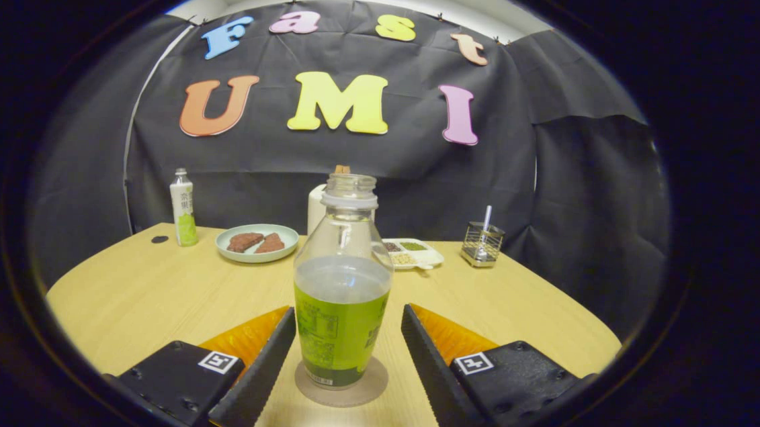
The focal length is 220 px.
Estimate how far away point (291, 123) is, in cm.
58.3
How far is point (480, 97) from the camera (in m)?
0.616
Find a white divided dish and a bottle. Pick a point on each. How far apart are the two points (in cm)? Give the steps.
White divided dish: at (429, 258), depth ≈ 48.2 cm
Bottle: at (342, 264), depth ≈ 11.5 cm
Difference in the image plane ≈ 19.6 cm
Depth difference = 48.2 − 11.5 = 36.7 cm
Distance = √(difference in the image plane² + depth difference²) = √(19.6² + 36.7²) = 41.6 cm
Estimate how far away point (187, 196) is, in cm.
38.9
